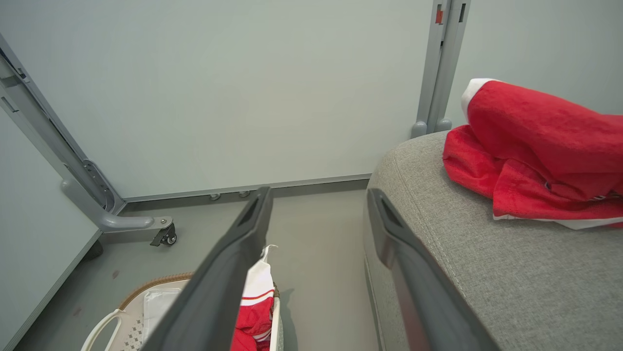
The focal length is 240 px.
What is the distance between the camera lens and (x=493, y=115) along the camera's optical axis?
0.218 m

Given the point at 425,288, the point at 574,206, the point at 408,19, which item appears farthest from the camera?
the point at 408,19

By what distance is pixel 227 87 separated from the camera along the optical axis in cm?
56.9

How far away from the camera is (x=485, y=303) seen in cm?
18.2

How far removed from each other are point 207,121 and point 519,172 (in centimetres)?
63.2

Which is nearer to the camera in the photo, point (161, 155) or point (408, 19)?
point (408, 19)

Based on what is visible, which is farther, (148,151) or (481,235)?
(148,151)

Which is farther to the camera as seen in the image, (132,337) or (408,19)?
(408,19)

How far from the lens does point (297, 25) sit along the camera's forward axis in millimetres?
497

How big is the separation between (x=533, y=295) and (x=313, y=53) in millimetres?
536

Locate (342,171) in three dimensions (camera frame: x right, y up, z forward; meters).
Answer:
(0.098, 0.009, 0.728)

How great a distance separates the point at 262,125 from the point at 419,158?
42.2 cm

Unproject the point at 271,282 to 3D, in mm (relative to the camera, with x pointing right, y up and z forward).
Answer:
(-62, -170, 376)

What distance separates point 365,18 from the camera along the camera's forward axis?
0.493m

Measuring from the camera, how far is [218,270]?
0.069 m

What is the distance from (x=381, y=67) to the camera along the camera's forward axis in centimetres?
55.2

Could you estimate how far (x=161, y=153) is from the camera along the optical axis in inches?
26.54

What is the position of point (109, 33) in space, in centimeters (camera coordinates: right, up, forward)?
(-43.4, 30.5, 49.0)

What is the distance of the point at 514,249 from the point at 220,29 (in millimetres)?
601

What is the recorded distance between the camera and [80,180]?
65.6 centimetres

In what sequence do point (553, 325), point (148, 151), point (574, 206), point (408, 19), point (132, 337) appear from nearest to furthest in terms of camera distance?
point (553, 325) < point (574, 206) < point (132, 337) < point (408, 19) < point (148, 151)

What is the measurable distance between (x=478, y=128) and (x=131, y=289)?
80.4 cm

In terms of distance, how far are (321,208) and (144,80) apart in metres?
0.571
